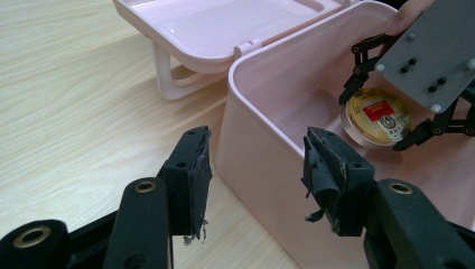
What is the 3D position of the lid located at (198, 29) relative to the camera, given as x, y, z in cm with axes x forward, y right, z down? 23.4, -3.7, -10.1
